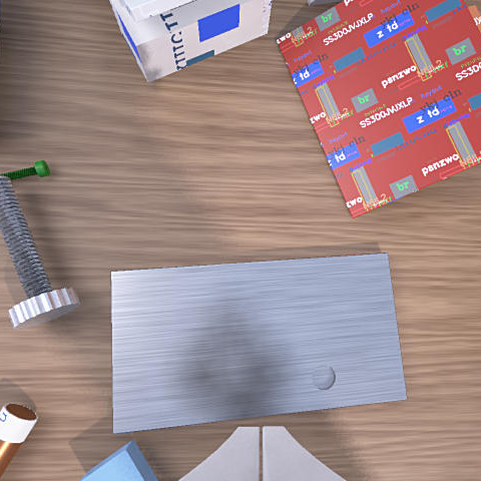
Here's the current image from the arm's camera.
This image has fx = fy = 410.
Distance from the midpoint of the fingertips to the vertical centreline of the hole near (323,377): 5.4 centimetres
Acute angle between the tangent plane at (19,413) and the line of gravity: 2°
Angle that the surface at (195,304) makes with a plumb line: 90°
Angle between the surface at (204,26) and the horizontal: 90°
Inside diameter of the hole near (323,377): 1.6 centimetres
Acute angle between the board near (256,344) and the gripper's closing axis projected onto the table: 5°
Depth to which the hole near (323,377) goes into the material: 0.5 centimetres
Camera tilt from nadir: 11°
